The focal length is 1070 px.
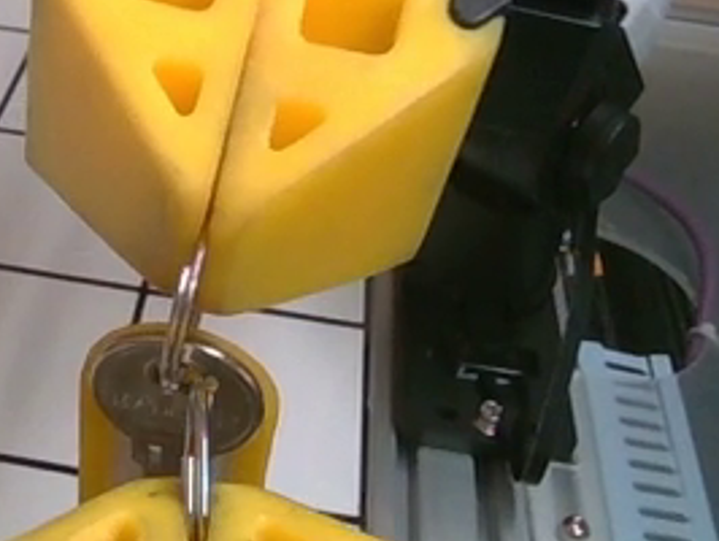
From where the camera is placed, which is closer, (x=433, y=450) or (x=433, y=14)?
(x=433, y=14)

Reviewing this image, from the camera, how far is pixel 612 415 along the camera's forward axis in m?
0.47

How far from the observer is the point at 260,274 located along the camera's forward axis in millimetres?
108

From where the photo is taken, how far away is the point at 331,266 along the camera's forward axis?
118 millimetres

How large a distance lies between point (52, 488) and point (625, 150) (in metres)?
0.25

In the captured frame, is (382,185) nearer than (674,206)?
Yes

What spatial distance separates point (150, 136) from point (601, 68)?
12.61 inches

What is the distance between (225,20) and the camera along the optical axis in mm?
106

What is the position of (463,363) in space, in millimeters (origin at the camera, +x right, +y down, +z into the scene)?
(41, 37, 457)

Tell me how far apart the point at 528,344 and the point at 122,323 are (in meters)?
0.17

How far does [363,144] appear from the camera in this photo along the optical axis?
105 mm

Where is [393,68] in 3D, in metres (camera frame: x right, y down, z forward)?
(0.003, -0.020, 0.108)

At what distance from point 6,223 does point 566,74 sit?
1.203 ft

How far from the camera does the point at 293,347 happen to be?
46.4 cm

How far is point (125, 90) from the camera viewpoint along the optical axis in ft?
0.33

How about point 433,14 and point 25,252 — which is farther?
point 25,252

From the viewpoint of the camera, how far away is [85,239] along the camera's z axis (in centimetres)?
48.8
